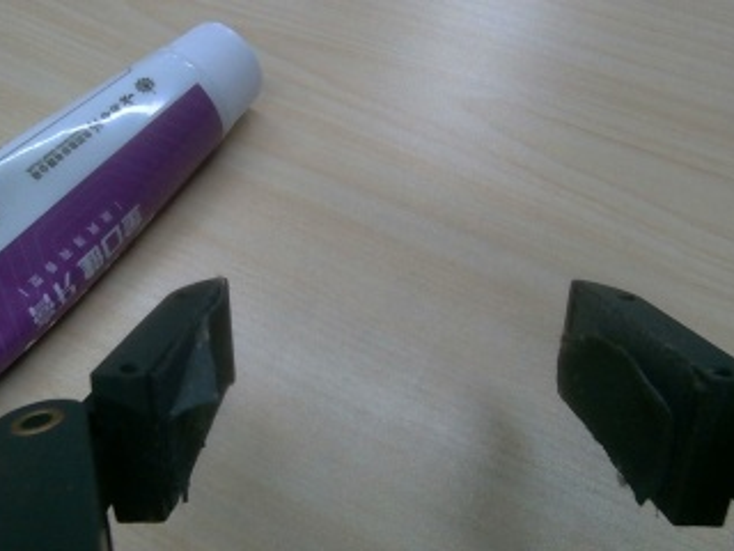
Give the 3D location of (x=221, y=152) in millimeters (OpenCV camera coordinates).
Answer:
(-47, -40, 159)

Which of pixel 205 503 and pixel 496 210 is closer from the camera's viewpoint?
pixel 205 503

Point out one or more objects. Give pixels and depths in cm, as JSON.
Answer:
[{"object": "toothpaste tube", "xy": [37, 216], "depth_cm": 11.4}]

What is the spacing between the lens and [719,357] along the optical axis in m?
0.068

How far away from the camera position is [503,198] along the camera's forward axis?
0.158 meters

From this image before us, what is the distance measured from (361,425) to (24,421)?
0.075 metres

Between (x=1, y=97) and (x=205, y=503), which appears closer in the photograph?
(x=205, y=503)

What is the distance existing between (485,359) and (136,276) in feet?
0.318

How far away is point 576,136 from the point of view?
0.173m

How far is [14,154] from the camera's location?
114 mm

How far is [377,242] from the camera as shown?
14.6 centimetres

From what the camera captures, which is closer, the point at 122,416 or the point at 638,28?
the point at 122,416

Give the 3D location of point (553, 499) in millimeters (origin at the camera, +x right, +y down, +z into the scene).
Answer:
(43, 51, 115)

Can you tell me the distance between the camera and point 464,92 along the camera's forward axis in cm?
18.0

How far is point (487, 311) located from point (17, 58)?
185 mm

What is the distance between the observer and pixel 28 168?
0.114 m

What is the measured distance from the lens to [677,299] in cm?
14.4

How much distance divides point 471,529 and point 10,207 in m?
0.127
